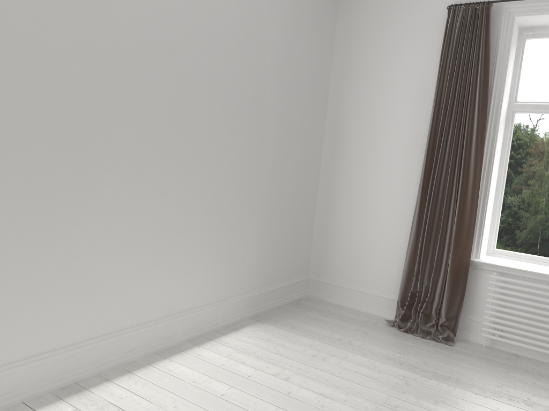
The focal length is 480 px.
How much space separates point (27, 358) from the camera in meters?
2.36

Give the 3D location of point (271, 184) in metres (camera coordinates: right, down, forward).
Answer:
(-0.03, -0.17, 3.96)

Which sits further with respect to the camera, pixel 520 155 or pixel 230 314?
pixel 520 155

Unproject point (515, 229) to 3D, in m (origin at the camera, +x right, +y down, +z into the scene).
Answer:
(2.04, 0.20, 4.03)

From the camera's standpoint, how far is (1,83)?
82.1 inches

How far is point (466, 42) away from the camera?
12.4 ft

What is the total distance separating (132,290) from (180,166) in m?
0.83

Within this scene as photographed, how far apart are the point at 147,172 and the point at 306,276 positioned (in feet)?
7.62

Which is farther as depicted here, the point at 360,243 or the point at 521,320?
the point at 360,243

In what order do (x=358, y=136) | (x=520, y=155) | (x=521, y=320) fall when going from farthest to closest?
(x=358, y=136)
(x=520, y=155)
(x=521, y=320)

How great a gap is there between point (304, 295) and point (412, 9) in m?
2.79

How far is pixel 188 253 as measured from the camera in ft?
10.6

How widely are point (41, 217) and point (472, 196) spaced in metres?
3.06

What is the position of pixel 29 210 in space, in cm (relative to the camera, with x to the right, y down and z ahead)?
(-117, 2, 227)

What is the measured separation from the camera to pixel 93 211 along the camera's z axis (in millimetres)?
2563

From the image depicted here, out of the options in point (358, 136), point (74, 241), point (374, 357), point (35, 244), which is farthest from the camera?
point (358, 136)

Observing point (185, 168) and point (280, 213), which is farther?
point (280, 213)

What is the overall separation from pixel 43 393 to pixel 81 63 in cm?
169

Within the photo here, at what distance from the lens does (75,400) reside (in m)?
2.42

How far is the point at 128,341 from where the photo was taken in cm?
289

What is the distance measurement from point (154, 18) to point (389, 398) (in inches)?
102

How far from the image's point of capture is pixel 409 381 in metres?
3.02

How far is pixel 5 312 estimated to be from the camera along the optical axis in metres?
2.24
